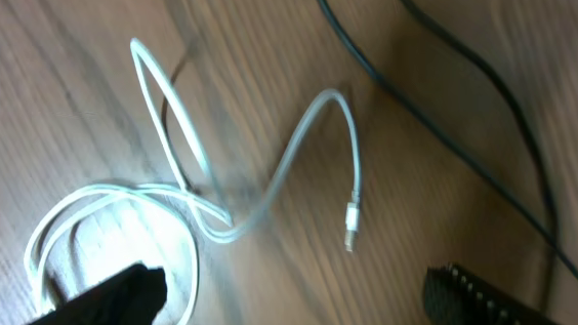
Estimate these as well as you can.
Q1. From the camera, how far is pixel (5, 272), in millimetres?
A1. ~198 millimetres

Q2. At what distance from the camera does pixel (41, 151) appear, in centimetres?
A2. ~19.6 centimetres

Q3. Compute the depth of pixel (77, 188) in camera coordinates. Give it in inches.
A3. ~7.8 inches

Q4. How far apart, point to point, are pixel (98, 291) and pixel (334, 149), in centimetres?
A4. ~15.8 centimetres

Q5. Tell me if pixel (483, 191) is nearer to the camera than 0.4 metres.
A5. yep

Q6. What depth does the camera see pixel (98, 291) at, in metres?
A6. ~0.074 metres

